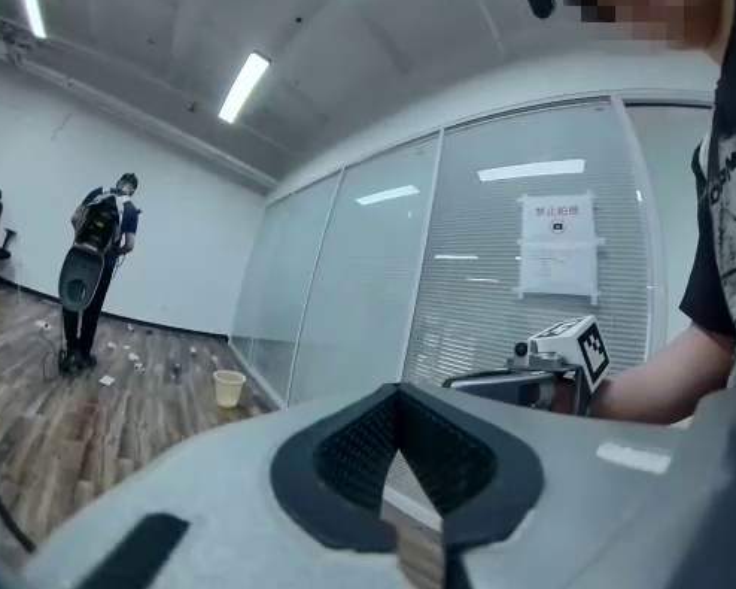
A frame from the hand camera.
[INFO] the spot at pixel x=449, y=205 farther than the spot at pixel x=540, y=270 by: 0.36 m
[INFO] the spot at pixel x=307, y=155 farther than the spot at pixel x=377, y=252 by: 1.35 m
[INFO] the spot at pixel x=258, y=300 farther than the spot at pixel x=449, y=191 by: 1.66 m
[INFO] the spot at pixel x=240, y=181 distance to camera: 3.30 m
